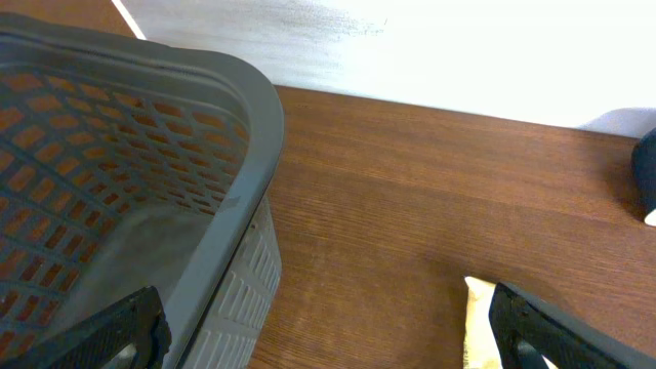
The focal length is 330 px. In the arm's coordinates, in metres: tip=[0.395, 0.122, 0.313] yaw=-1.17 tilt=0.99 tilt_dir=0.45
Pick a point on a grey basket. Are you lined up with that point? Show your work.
Grey basket: pixel (141, 123)
Spot straight below the gripper: (348, 359)
Gap right in the picture ≈ -0.176 m
Gap up in the picture ≈ 0.178 m
Picture right, in the arm's axes = (cos(yaw), sin(yaw)) = (cos(-1.17), sin(-1.17)) = (0.390, -0.921)
Picture up, in the arm's axes = (-sin(yaw), cos(yaw)) = (0.921, 0.390)
Move = gap right × picture right + gap up × picture up = -0.176 × (0.390, -0.921) + 0.178 × (0.921, 0.390) = (0.095, 0.232) m
Target = tip + move = (0.395, 0.122) + (0.095, 0.232) = (0.490, 0.354) m
Length of the move = √(0.095² + 0.232²) = 0.251 m
Lined up (within 0.02 m)? 0.251 ≥ 0.02, so no
